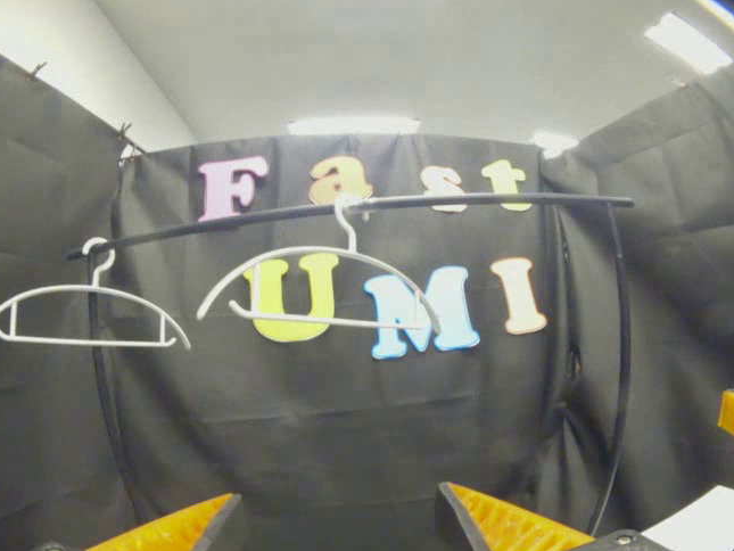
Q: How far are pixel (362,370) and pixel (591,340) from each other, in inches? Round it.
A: 34
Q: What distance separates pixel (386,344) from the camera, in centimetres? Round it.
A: 120
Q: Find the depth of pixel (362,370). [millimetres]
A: 1167
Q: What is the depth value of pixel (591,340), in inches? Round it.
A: 45
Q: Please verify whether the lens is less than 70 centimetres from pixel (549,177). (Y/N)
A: N
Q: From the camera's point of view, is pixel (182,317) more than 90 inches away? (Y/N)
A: N
